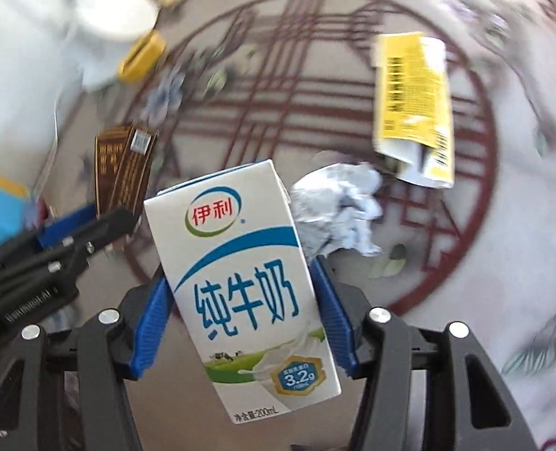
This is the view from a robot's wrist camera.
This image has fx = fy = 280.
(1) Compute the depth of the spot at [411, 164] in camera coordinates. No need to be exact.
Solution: approximately 18 centimeters
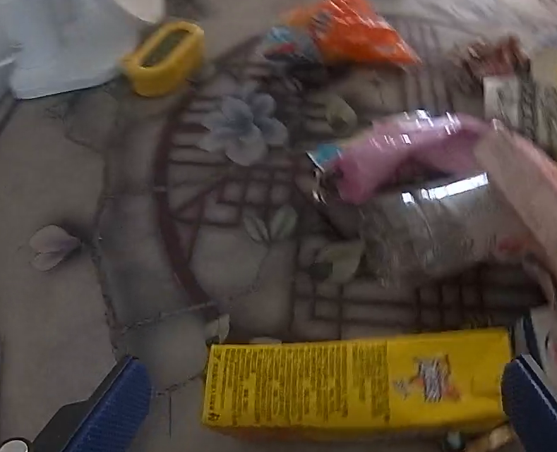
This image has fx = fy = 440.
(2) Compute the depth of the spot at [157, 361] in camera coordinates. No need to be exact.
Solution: approximately 24 centimeters
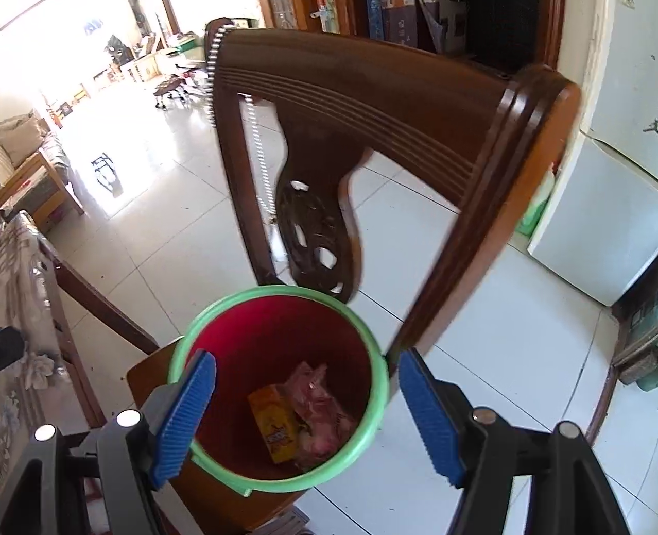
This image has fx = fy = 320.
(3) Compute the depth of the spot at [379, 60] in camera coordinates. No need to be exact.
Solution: approximately 18 centimeters
